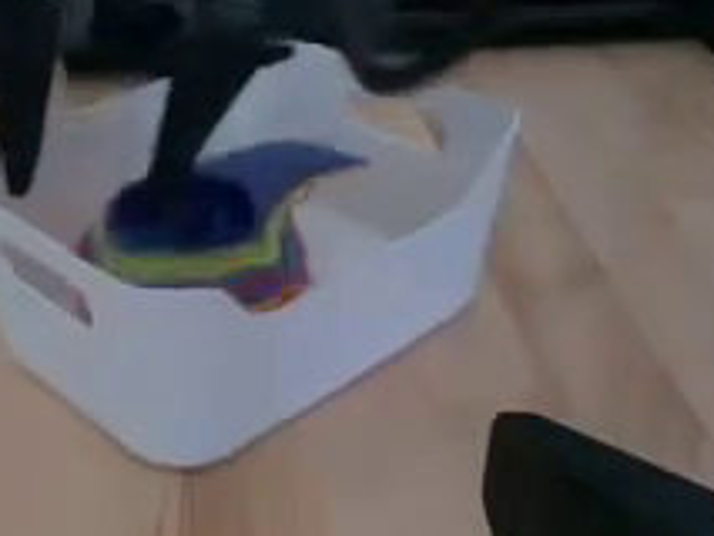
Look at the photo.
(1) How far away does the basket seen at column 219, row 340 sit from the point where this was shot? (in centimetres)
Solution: ~35.3cm.
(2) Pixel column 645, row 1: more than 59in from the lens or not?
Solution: No.
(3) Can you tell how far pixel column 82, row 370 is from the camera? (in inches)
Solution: ~15.1in.
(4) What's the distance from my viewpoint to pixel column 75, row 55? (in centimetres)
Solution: ~69.0cm.
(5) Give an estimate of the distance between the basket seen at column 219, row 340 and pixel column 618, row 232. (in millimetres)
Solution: ~253mm.
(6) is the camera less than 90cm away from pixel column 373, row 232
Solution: Yes.
